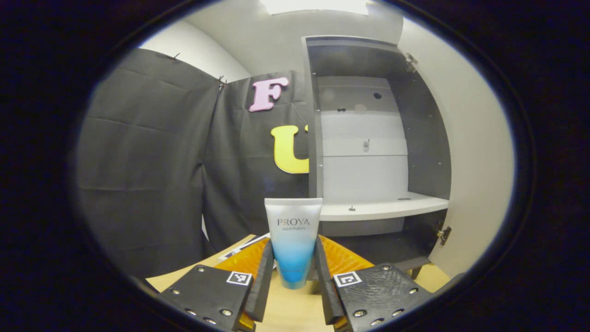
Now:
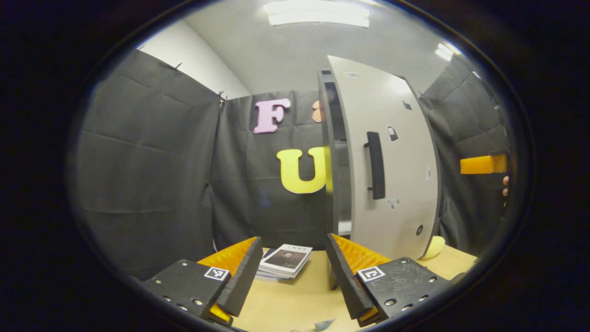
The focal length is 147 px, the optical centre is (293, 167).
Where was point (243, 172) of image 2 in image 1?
[236, 151]
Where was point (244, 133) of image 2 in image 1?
[240, 111]
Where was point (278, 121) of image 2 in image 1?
[274, 98]
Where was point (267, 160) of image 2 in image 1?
[261, 138]
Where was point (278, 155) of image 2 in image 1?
[273, 132]
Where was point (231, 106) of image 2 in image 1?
[229, 88]
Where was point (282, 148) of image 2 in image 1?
[278, 125]
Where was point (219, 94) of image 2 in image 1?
[219, 78]
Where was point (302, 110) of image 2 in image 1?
[300, 87]
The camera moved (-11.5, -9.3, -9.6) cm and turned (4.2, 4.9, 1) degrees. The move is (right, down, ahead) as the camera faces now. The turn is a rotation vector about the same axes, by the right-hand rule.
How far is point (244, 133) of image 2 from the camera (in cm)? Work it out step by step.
In image 1: (240, 111)
Lens distortion: too large to triangulate
Estimated depth: about 111.7 cm
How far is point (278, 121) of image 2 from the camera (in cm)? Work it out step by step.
In image 1: (274, 98)
Lens distortion: too large to triangulate
Estimated depth: about 111.3 cm
